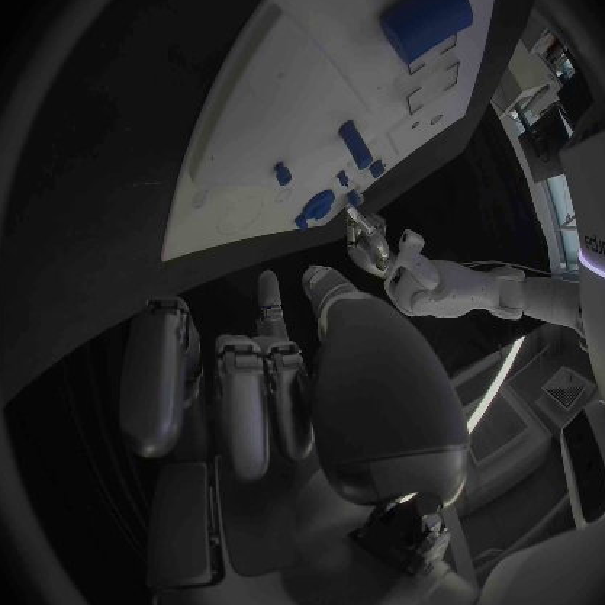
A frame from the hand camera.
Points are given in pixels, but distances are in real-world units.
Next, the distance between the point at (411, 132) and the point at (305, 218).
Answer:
21.2 cm
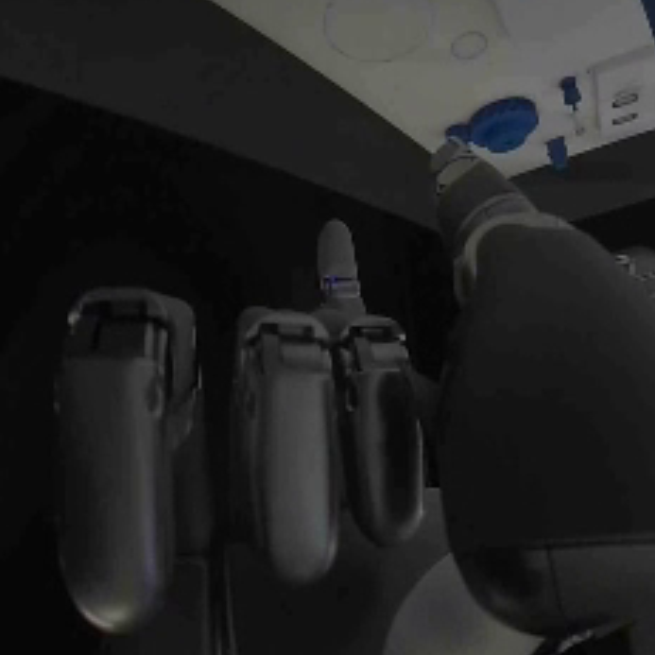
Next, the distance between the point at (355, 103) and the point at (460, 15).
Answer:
10.4 cm
